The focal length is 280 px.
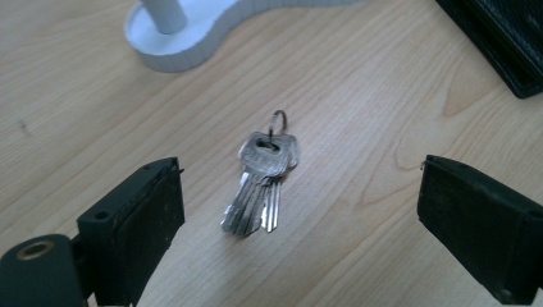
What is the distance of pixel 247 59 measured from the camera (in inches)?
6.94

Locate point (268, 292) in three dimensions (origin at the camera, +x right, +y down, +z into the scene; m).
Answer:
(-0.002, 0.063, 0.126)

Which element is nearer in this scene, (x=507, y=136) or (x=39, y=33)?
(x=507, y=136)

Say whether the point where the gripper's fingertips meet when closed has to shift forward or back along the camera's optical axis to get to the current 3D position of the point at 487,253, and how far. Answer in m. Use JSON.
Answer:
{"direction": "back", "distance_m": 0.044}

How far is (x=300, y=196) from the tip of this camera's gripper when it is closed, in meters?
0.032

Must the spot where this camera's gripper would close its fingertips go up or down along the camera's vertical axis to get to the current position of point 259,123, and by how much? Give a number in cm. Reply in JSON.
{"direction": "up", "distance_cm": 2.5}

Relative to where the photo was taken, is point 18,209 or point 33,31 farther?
point 33,31

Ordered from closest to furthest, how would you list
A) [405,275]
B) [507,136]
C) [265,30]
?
[405,275] < [507,136] < [265,30]

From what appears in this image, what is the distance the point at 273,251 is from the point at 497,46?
6.63 inches

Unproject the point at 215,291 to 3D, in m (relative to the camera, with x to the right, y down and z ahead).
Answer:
(-0.026, 0.064, 0.128)

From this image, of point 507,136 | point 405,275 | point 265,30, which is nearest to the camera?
point 405,275

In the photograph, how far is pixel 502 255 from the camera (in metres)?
0.066

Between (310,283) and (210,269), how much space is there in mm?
47

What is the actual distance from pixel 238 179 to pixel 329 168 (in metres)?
0.048

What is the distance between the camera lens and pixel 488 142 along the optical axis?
0.476ft

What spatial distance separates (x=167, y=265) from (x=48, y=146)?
105mm

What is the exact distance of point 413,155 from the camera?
145 mm

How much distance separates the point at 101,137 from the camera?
163 mm

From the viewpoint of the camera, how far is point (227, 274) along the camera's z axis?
0.427ft

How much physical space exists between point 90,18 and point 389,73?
21.2cm

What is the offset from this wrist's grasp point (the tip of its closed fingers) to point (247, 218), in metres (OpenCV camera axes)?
(-0.021, 0.024, 0.022)

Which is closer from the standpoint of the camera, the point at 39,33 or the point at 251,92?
the point at 251,92

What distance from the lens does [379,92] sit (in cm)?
16.1

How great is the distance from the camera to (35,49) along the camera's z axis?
0.193 metres

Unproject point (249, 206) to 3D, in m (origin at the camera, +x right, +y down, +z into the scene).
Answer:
(-0.011, 0.026, 0.137)

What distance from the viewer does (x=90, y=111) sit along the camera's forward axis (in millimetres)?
170

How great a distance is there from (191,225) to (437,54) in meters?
0.174
